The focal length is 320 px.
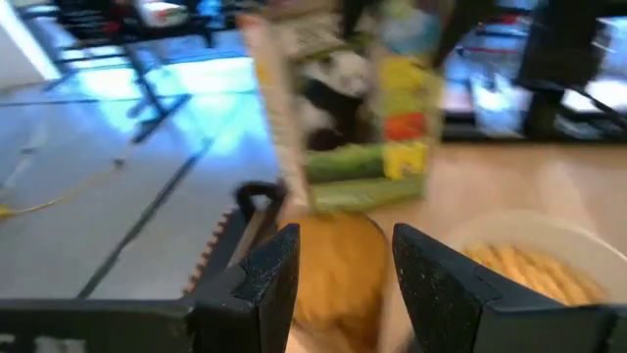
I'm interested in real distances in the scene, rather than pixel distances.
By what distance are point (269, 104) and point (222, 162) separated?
1909 millimetres

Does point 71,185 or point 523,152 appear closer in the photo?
point 523,152

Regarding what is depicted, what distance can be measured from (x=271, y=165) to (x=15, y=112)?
3487 millimetres

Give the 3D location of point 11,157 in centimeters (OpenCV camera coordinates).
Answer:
(-264.4, -19.5, 271.9)

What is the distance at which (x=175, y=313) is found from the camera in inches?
1.39

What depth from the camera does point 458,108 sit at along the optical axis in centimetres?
55.2

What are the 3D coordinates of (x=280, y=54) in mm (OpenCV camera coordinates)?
(-34, -119, 300)

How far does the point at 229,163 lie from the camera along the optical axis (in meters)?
2.130

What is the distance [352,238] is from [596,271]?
23.6 centimetres

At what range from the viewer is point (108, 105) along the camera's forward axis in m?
3.301

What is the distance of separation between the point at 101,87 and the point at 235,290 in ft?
14.328

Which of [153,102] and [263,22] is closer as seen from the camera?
[263,22]

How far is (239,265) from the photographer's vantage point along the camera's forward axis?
0.073 metres

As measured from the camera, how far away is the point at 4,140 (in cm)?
298.4

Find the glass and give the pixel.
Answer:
[338, 265]

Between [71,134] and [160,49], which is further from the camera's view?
[160,49]

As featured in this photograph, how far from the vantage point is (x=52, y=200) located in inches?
84.78

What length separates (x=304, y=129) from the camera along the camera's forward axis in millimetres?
369
